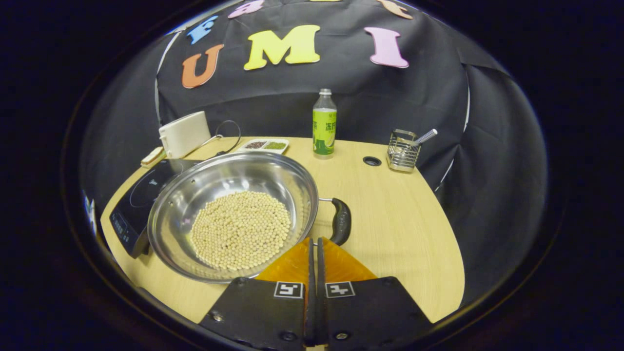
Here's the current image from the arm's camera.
Distance from camera: which is greater, the point at <214, 154> or the point at <417, 203>? Tell me briefly. The point at <214, 154> is farther.
Between the pot @ <229, 214> and the point at <205, 144>, what's closest to the camera? Tell me briefly. The pot @ <229, 214>.
What's the camera depth reading for the wooden table @ <390, 219>, in cm? Tell me briefly. Roughly 24.1 centimetres.
Under 40 centimetres from the camera, the point at <265, 185>? Write 1 for yes and 0 for no. 1
